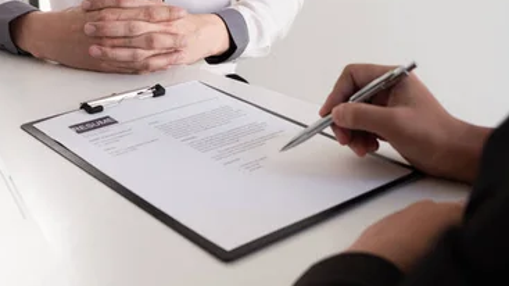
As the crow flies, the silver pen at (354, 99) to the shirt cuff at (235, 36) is 381 mm.
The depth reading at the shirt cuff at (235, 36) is 1147 mm.
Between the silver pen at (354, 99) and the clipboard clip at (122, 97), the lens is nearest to the silver pen.
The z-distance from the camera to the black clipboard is 669 mm.
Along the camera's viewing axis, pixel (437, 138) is 727 mm out.
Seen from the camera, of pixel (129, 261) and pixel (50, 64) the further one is pixel (50, 64).
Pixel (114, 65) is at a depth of 1005 mm.
